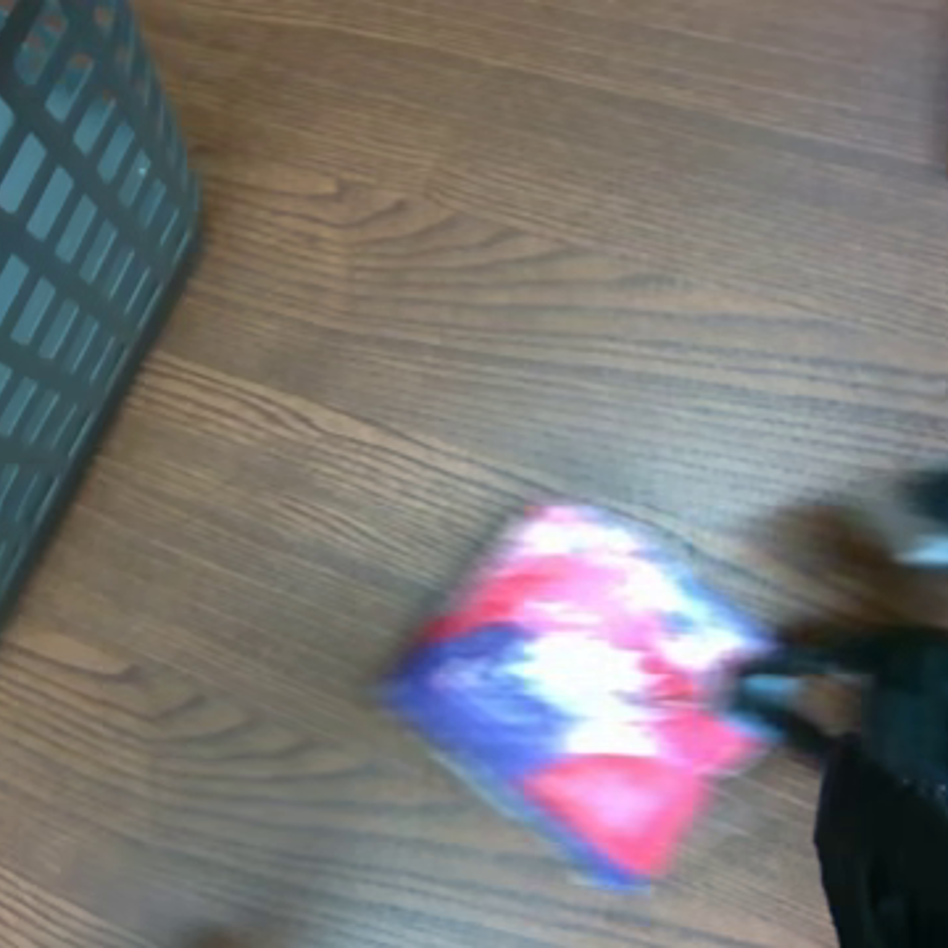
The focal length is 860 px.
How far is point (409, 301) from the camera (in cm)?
45.6
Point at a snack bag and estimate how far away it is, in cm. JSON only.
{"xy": [556, 683], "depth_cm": 36.3}
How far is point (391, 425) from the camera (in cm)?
44.7
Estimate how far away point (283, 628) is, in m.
0.439
